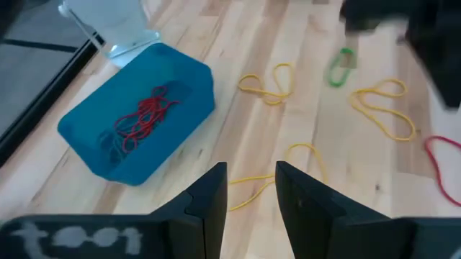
Question: Could you tell me the side and height adjustment to line the gripper up with the teal bin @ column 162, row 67, in m? Answer in JSON. Count right and down as positive.
Answer: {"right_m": -0.124, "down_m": -0.025}

Question: Estimate the camera's range to the teal bin. (Unit: m) Answer in JSON.
Answer: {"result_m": 0.376}

